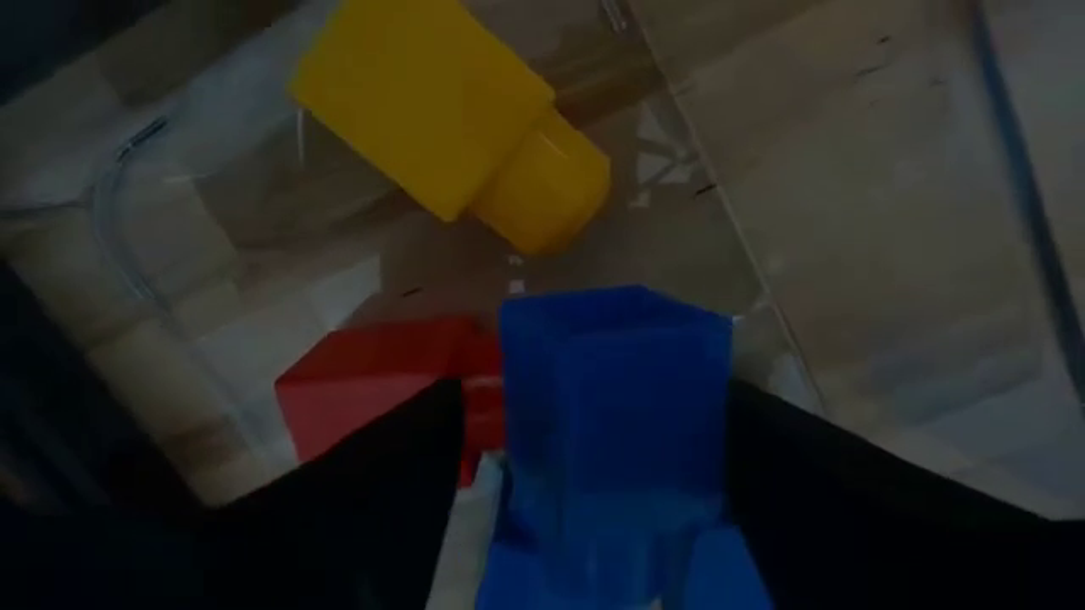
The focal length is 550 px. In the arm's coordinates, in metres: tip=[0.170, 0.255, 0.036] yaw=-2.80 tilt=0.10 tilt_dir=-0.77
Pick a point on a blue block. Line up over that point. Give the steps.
Blue block: at (619, 407)
Where the gripper would land: (597, 405)
Gap right in the picture ~ 0.003 m
Gap up in the picture ~ 0.009 m
Picture right, in the arm's axes = (cos(yaw), sin(yaw)) = (cos(-2.80), sin(-2.80)) = (-0.942, -0.335)
Picture up, in the arm's axes = (-sin(yaw), cos(yaw)) = (0.335, -0.942)
Move = gap right * picture right + gap up * picture up = 0.003 * (-0.942, -0.335) + 0.009 * (0.335, -0.942) = (0.000, -0.009) m
Target = tip + move = (0.170, 0.255) + (0.000, -0.009) = (0.170, 0.246) m
Length of the move = sqrt(0.000**2 + (-0.009)**2) = 0.009 m
Lined up already (within 0.02 m)? 0.009 < 0.02, so yes
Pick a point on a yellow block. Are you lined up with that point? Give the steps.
Yellow block: at (450, 109)
Where the gripper would land: (597, 405)
Gap right in the picture ~ -0.026 m
Gap up in the picture ~ 0.056 m
Picture right, in the arm's axes = (cos(yaw), sin(yaw)) = (cos(-2.80), sin(-2.80)) = (-0.942, -0.335)
Picture up, in the arm's axes = (-sin(yaw), cos(yaw)) = (0.335, -0.942)
Move = gap right * picture right + gap up * picture up = -0.026 * (-0.942, -0.335) + 0.056 * (0.335, -0.942) = (0.043, -0.044) m
Target = tip + move = (0.170, 0.255) + (0.043, -0.044) = (0.213, 0.211) m
Length of the move = sqrt(0.043**2 + (-0.044)**2) = 0.062 m
Lined up (within 0.02 m)? 0.062 >= 0.02, so no
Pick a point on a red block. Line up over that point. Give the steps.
Red block: at (365, 399)
Where the gripper would land: (597, 405)
Gap right in the picture ~ -0.048 m
Gap up in the picture ~ -0.001 m
Picture right, in the arm's axes = (cos(yaw), sin(yaw)) = (cos(-2.80), sin(-2.80)) = (-0.942, -0.335)
Picture up, in the arm's axes = (-sin(yaw), cos(yaw)) = (0.335, -0.942)
Move = gap right * picture right + gap up * picture up = -0.048 * (-0.942, -0.335) + (-0.001) * (0.335, -0.942) = (0.045, 0.017) m
Target = tip + move = (0.170, 0.255) + (0.045, 0.017) = (0.215, 0.272) m
Length of the move = sqrt(0.045**2 + 0.017**2) = 0.048 m
Lined up already (within 0.02 m)? 0.048 >= 0.02, so no
